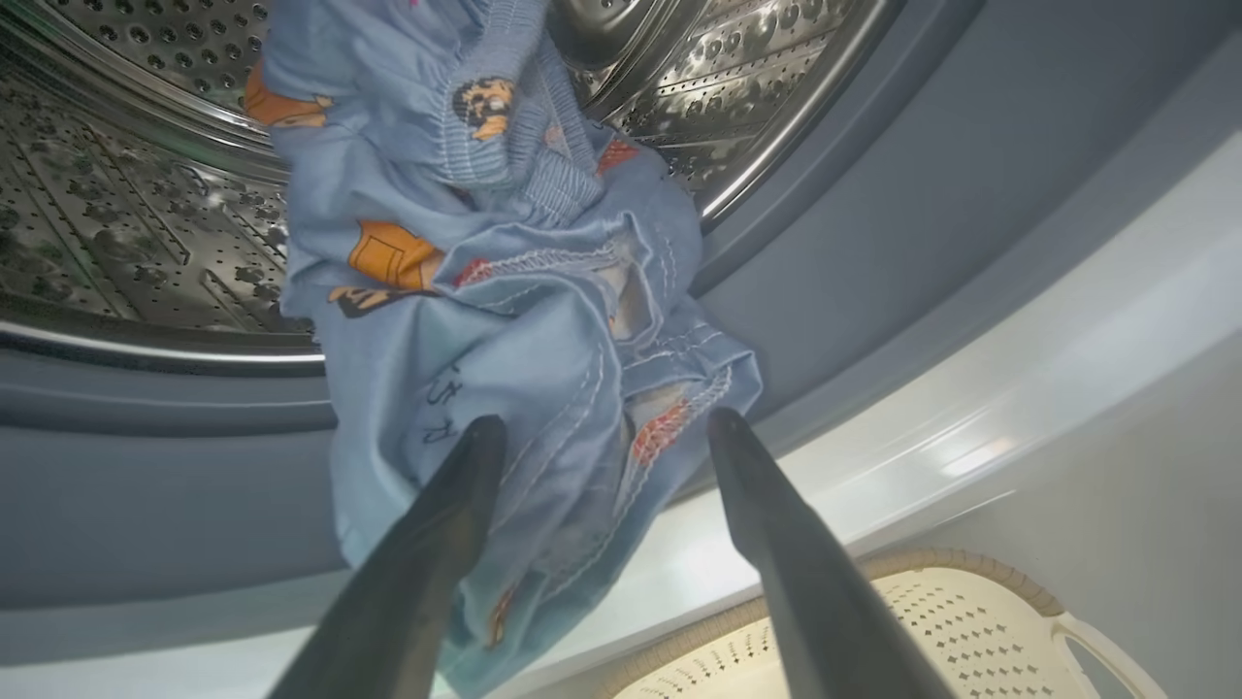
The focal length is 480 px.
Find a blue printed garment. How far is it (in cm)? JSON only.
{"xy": [493, 226], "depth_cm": 12.8}
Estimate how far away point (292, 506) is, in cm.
12.8
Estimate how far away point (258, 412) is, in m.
0.149
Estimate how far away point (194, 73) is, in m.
0.308
